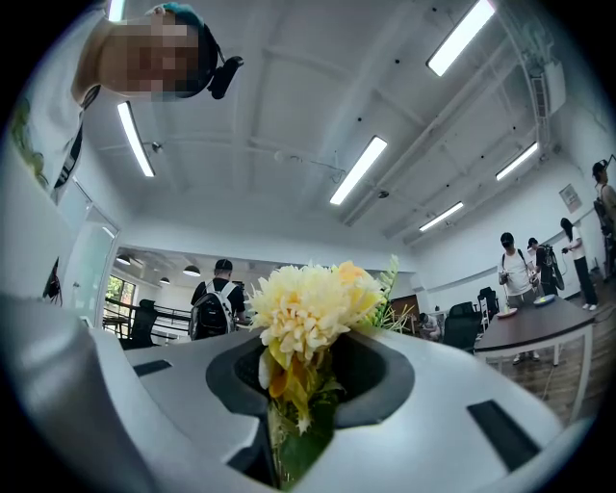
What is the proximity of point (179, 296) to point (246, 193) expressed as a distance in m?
6.635

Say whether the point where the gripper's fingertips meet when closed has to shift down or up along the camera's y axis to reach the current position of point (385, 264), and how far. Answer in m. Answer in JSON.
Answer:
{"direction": "down", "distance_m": 0.440}

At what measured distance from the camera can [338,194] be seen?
236.7 cm

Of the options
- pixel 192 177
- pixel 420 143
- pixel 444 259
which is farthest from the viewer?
pixel 444 259

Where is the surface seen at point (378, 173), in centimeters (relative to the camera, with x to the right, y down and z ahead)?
(153.8, -169.9, 291.2)

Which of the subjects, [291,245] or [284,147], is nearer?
[284,147]

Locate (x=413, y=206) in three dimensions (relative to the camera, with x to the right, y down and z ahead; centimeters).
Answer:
(299.9, -123.9, 366.5)

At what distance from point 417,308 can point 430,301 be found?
65.9cm

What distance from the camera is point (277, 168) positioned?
9.687 ft

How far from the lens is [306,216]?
394.8cm

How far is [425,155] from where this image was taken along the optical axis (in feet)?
7.112

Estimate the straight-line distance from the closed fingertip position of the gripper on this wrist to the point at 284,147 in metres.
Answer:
3.189

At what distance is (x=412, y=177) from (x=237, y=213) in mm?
4272

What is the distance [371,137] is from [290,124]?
1.511m

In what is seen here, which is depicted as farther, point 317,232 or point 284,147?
point 317,232

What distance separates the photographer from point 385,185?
306.7 cm

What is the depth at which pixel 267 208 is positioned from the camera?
359.6 centimetres

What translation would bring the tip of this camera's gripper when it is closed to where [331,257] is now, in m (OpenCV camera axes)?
(0.544, 0.169, 3.596)

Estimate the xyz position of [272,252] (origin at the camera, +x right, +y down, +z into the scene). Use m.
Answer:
(-0.838, 0.086, 3.179)

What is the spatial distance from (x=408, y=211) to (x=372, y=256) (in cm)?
180.4

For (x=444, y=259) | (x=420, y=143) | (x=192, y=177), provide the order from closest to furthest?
(x=420, y=143), (x=192, y=177), (x=444, y=259)

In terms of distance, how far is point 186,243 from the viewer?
2542 millimetres

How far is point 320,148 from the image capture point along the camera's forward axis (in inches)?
100.11

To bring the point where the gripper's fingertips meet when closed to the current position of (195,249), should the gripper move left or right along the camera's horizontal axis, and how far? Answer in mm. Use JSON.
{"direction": "left", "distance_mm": 2370}

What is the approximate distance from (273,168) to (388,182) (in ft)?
8.667

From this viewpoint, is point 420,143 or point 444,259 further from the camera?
point 444,259

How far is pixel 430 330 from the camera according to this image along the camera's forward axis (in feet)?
9.745
